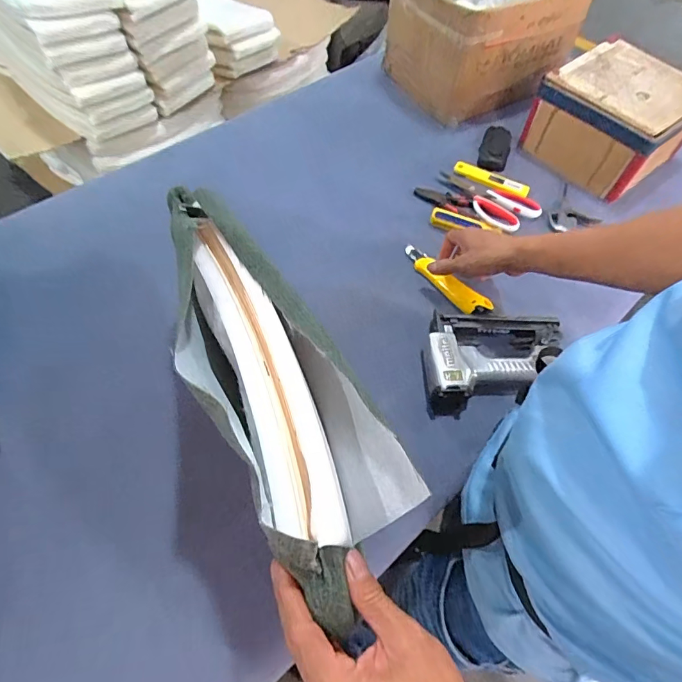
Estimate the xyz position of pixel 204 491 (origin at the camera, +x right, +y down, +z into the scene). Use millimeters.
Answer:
(-152, 167, 499)

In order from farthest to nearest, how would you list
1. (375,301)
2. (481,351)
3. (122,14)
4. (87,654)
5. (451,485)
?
(122,14) → (375,301) → (481,351) → (451,485) → (87,654)

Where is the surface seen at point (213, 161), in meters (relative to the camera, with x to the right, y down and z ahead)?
(-0.230, -0.323, 0.804)

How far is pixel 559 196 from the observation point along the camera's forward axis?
2.532 ft

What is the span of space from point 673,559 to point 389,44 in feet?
3.282

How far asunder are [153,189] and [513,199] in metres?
0.625

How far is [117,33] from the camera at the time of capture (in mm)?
1088

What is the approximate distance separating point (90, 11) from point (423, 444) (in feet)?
3.783

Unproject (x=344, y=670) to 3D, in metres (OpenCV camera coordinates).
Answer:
(0.002, 0.188, 0.255)

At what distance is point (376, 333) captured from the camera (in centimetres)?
65.2

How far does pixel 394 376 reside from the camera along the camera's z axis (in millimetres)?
600

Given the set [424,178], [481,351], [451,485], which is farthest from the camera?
[424,178]

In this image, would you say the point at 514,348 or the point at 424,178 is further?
the point at 424,178

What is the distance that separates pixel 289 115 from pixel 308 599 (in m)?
0.780

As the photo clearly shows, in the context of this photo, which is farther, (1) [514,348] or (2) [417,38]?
(2) [417,38]

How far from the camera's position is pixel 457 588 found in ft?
1.571

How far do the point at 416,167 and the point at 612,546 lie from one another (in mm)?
687

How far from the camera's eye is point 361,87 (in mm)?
892

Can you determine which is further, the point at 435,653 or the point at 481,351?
the point at 481,351

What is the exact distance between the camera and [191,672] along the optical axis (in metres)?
0.419

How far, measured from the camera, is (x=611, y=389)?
0.282 metres

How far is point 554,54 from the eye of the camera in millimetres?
853

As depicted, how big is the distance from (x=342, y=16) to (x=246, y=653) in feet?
5.833
